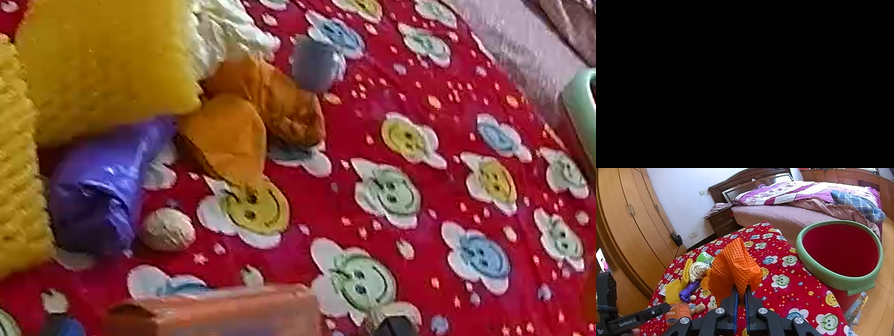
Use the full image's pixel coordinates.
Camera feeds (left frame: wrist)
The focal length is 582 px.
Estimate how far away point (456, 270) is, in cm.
24.3
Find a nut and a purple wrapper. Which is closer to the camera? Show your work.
Nut: at (169, 230), depth ≈ 20.0 cm
Purple wrapper: at (103, 185), depth ≈ 17.7 cm
Depths: 17.7 < 20.0
Closer to the camera: purple wrapper
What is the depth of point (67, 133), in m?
0.20
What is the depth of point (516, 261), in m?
0.26
